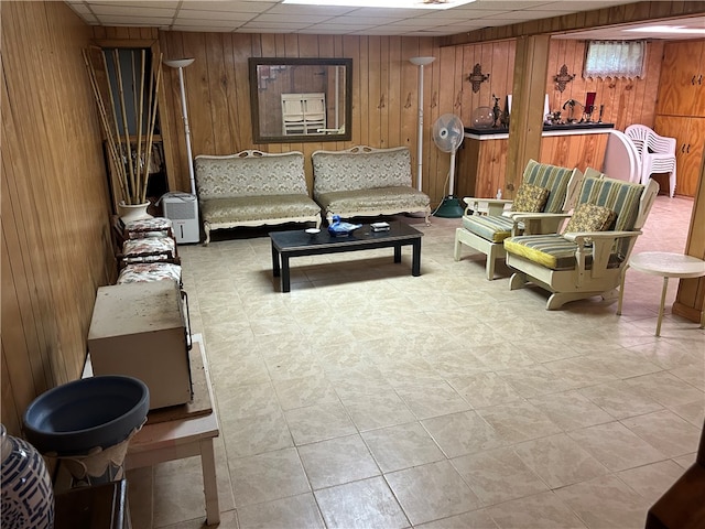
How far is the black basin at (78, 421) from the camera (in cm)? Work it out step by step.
Endpoints: (24, 434), (149, 395)
Physical span ≈ 36.6 cm
Apparent span = √((149 - 24)² + (434 - 395)²) = 131 px
Focal length ≈ 540 px
Distance = focal length × physical span / apparent span = 540 × 36.6 / 131 = 150.9 cm
